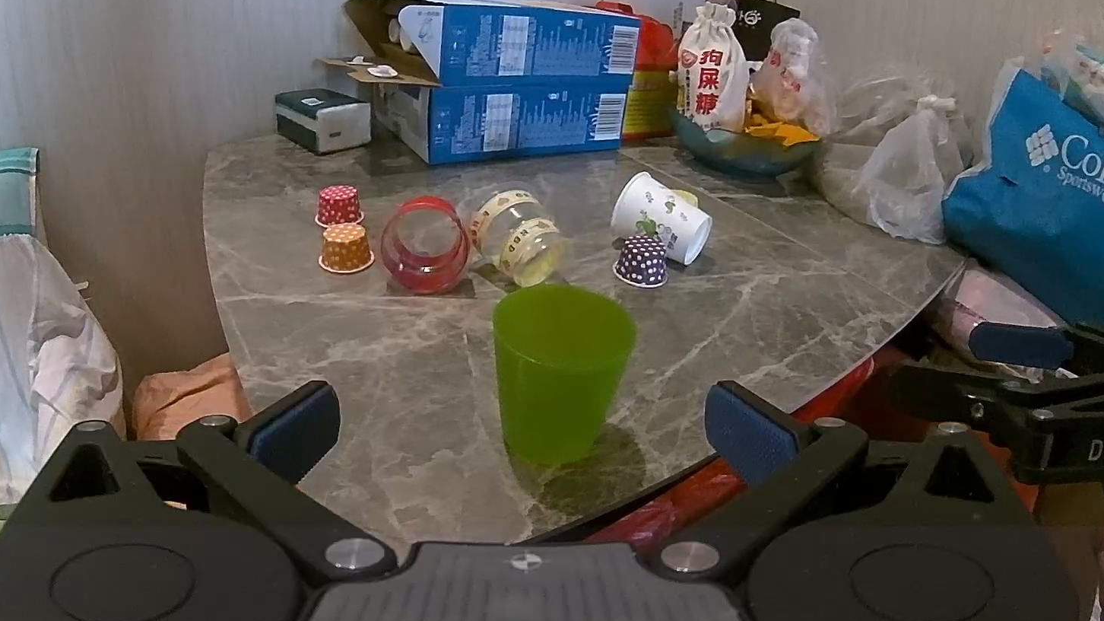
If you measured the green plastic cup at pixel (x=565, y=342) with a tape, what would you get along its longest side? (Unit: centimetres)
approx. 9.8 cm
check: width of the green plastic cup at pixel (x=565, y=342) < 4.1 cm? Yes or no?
no
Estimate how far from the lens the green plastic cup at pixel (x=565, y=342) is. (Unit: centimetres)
approx. 30.3 cm
